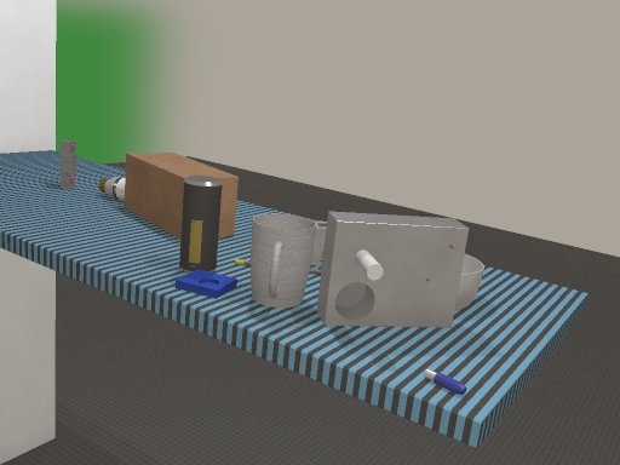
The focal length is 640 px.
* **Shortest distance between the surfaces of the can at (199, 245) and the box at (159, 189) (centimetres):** 11.1
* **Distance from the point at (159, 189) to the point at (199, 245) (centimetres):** 25.3
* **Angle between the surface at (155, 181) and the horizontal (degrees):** 90
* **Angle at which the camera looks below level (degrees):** 15
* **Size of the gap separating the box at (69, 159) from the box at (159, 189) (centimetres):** 16.6
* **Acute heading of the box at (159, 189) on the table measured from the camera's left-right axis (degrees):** 51
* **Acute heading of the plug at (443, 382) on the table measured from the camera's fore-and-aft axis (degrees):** 48
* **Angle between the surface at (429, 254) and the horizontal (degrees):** 90
